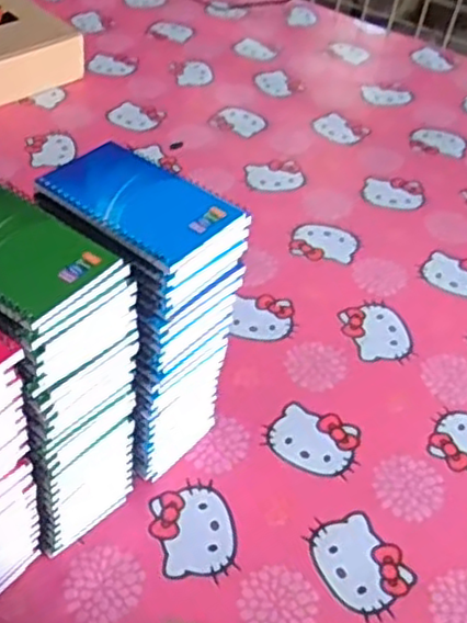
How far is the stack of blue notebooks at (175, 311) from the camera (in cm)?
60.6
